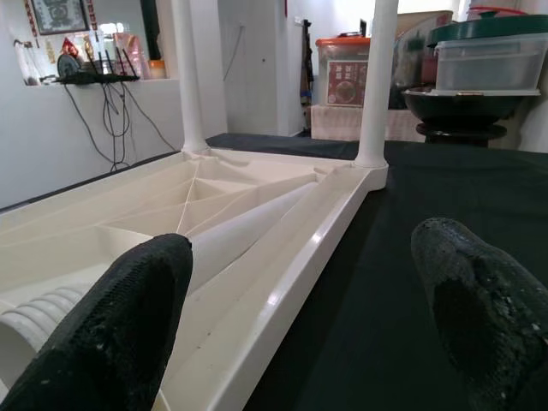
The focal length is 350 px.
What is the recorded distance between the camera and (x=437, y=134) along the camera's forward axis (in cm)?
105.8

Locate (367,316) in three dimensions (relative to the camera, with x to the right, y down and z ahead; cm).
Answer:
(6.7, 8.0, 24.2)

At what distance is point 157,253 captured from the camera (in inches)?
3.13

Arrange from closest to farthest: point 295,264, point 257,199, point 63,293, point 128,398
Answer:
1. point 128,398
2. point 63,293
3. point 295,264
4. point 257,199

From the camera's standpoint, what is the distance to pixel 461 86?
98.6 centimetres

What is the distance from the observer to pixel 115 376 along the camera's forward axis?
0.06 m

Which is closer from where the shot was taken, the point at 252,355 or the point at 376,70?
the point at 252,355

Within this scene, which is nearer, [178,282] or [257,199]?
[178,282]

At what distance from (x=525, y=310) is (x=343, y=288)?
0.22 m

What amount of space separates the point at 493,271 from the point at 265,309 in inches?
5.75

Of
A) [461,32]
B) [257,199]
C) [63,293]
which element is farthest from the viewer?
[461,32]

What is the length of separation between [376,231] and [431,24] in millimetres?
1234

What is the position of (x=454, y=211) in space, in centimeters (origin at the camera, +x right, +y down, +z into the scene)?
(21.7, 1.2, 41.0)

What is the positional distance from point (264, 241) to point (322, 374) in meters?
0.10

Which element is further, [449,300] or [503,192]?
[503,192]

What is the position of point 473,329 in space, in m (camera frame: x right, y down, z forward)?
(0.042, 0.026, 0.071)

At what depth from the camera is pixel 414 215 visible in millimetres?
402

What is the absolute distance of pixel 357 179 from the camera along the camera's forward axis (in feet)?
1.46

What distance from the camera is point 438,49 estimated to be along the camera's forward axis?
1.00 metres

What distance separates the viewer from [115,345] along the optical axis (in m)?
0.06

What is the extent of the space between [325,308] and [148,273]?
0.20 metres

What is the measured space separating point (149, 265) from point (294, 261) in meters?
0.18

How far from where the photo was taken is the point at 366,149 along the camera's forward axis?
0.47 metres
